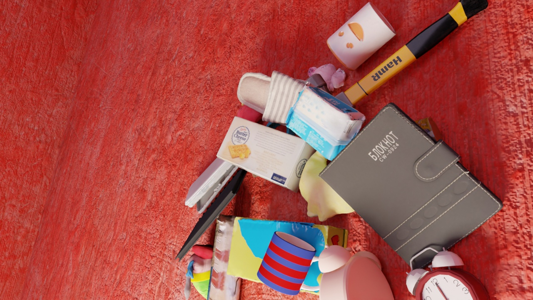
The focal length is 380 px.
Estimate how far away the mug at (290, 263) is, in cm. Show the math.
Opposite edges: (297, 237), (274, 290)
Real size ≈ 9.3 cm
Size in the image = √((297 - 274)² + (290 - 237)²) = 58 px
Depth = focal length · real size / size in the image = 380 · 9.3 / 58 = 60.9 cm
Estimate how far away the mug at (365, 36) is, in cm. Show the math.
Opposite edges: (336, 58), (384, 17)
Real size ≈ 12.3 cm
Size in the image = √((384 - 336)² + (58 - 17)²) = 63 px
Depth = focal length · real size / size in the image = 380 · 12.3 / 63 = 74.2 cm
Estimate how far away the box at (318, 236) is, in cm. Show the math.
Opposite edges: (233, 227), (347, 244)
Real size ≈ 21.7 cm
Size in the image = √((347 - 233)² + (244 - 227)²) = 115 px
Depth = focal length · real size / size in the image = 380 · 21.7 / 115 = 71.7 cm
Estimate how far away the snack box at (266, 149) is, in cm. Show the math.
Opposite edges: (225, 135), (303, 169)
Real size ≈ 18.6 cm
Size in the image = √((303 - 225)² + (169 - 135)²) = 85 px
Depth = focal length · real size / size in the image = 380 · 18.6 / 85 = 83.2 cm
